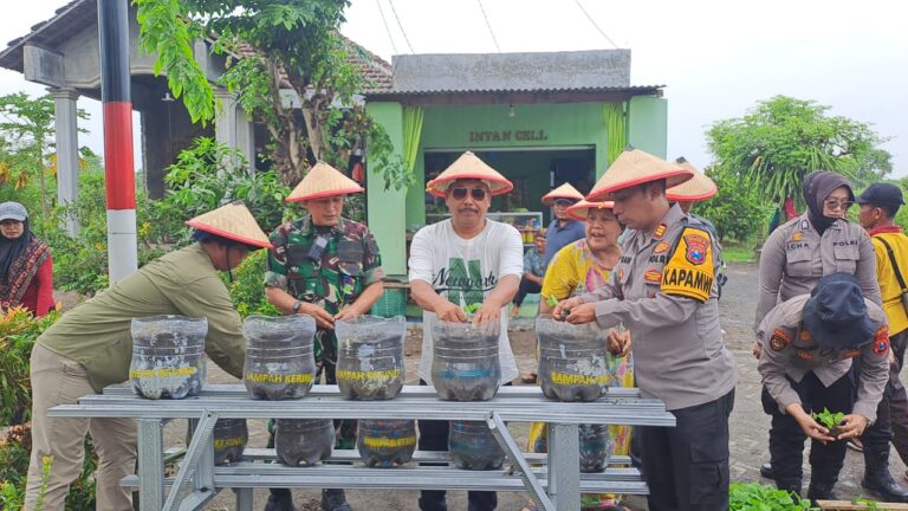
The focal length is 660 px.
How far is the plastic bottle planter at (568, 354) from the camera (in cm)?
248.4
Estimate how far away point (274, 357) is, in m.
2.566
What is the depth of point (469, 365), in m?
2.504
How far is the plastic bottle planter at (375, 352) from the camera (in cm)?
252.3
